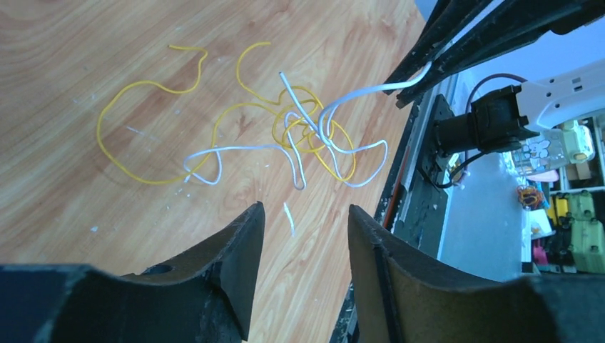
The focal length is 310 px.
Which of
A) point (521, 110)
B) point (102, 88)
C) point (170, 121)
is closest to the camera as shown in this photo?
point (102, 88)

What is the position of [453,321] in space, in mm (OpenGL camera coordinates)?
(24, -24, -50)

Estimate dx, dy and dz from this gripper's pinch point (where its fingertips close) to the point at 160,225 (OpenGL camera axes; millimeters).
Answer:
(-106, -20, -74)

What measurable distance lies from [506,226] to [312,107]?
64.5 cm

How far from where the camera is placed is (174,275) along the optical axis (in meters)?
0.07

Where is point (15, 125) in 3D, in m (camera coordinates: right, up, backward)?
(-0.172, 0.029, -0.179)

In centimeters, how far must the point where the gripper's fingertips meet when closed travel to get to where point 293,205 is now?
16.3

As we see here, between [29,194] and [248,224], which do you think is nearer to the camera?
[248,224]

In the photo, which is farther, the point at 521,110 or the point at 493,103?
the point at 493,103

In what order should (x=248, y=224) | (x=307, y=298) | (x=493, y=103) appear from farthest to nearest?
(x=493, y=103), (x=307, y=298), (x=248, y=224)

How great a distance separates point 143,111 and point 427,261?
22.5 centimetres

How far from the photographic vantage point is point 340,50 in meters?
0.41

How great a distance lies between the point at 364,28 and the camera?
1.534 ft

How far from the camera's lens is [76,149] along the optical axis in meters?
0.20

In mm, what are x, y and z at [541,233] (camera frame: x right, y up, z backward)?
(2727, -688, -3567)

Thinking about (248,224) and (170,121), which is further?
(170,121)

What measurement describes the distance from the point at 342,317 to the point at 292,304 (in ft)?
0.24

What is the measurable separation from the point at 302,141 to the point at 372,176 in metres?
0.12

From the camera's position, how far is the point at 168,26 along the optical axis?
254 mm

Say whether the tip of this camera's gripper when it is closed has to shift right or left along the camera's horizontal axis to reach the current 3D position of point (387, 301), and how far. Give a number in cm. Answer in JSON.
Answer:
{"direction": "right", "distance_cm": 2.1}

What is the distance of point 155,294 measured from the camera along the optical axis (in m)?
0.04

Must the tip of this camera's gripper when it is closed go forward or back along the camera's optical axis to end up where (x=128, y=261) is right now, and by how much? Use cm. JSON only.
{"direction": "forward", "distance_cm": 5.7}

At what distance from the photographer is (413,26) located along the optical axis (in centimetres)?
59.3

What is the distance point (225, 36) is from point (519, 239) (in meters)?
0.85

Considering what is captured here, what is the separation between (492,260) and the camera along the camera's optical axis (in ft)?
2.09

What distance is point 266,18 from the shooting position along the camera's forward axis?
0.33m

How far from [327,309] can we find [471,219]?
0.42 metres
